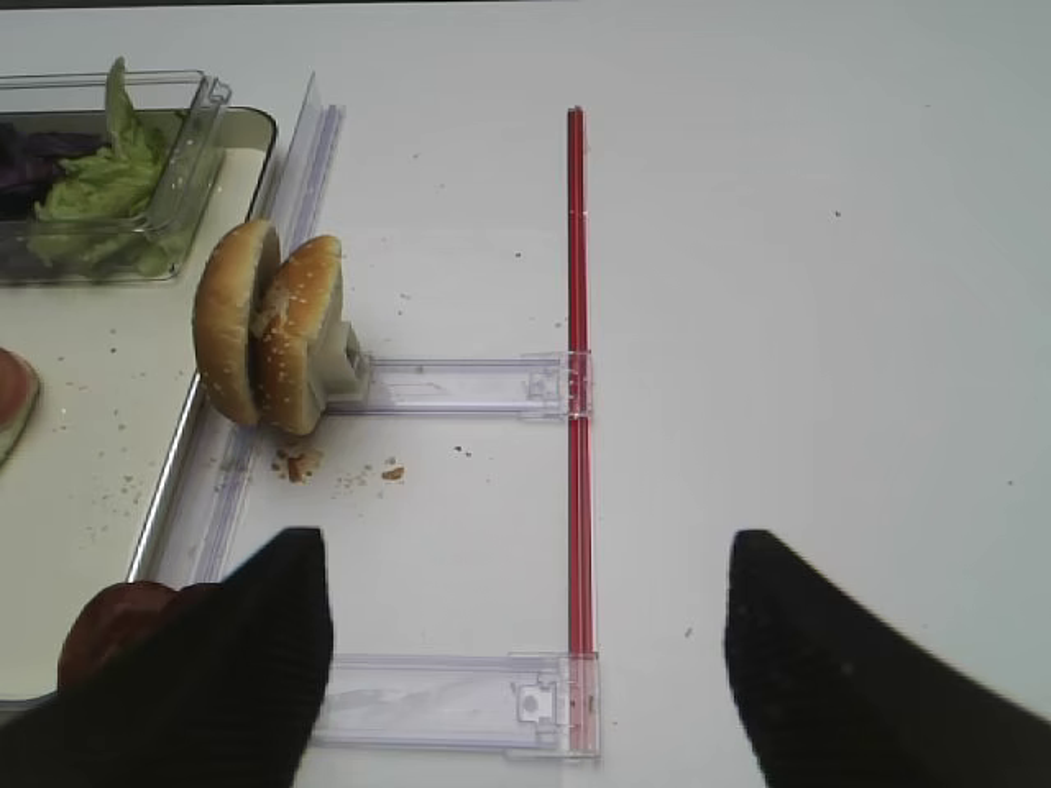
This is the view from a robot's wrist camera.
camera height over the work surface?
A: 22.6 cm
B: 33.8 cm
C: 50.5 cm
B
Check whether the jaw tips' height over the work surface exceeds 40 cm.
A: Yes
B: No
B
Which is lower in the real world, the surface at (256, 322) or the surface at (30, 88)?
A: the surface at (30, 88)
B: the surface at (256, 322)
A
